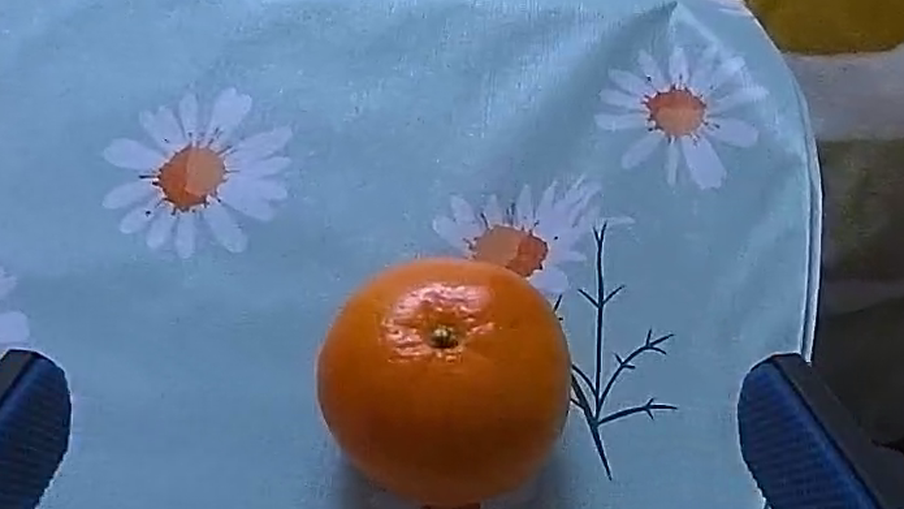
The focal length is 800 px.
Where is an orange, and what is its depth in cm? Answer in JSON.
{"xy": [442, 366], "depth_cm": 15.9}
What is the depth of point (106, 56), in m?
0.270
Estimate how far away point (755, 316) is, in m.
0.190
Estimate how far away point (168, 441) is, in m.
0.195
